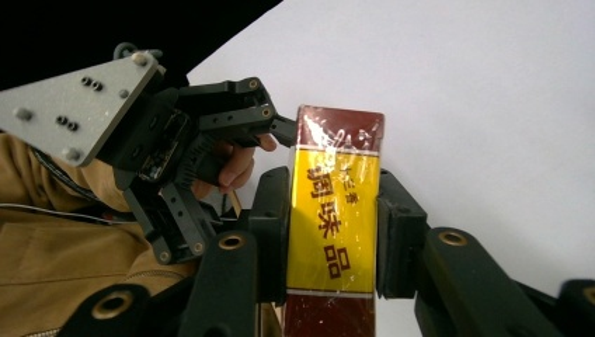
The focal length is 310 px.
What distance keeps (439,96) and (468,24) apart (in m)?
0.100

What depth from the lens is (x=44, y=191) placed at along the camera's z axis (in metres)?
0.380

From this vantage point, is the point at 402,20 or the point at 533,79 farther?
the point at 402,20

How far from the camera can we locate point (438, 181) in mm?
271

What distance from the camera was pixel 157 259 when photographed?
0.176 metres

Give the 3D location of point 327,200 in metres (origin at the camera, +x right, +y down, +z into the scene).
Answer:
(0.008, 0.009, 0.085)

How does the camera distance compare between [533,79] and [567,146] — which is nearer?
[567,146]

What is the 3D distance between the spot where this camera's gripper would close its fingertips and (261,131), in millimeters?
89

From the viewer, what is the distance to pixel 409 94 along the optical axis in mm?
326

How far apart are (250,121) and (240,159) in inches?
2.58

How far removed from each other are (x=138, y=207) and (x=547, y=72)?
0.353 metres

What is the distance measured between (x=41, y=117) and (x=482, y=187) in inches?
11.89

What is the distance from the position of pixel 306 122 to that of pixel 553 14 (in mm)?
354

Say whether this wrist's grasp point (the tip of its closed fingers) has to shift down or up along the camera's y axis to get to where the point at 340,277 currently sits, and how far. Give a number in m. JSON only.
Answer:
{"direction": "down", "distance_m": 0.023}

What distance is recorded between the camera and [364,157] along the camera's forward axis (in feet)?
0.283

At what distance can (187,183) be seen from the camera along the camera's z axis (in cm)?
19.2

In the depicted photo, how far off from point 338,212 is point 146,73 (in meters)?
0.125

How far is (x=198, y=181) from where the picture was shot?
0.240 metres

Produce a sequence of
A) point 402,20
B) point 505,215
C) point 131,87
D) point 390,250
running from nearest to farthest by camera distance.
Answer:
point 390,250 < point 131,87 < point 505,215 < point 402,20

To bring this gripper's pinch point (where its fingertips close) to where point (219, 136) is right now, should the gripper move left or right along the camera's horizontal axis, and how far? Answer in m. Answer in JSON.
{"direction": "left", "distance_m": 0.059}

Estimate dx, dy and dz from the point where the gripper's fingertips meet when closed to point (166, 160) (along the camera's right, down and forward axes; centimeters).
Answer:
(-8.9, -1.1, 7.4)

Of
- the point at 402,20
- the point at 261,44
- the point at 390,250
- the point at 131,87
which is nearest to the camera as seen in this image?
the point at 390,250

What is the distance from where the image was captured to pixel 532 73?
280 mm

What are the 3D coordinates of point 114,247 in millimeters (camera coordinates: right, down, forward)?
(-224, 98, 373)

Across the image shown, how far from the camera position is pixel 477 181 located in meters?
0.257

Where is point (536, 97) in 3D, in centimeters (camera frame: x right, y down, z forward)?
(21.2, -6.3, 26.8)

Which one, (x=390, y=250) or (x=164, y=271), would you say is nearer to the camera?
(x=390, y=250)
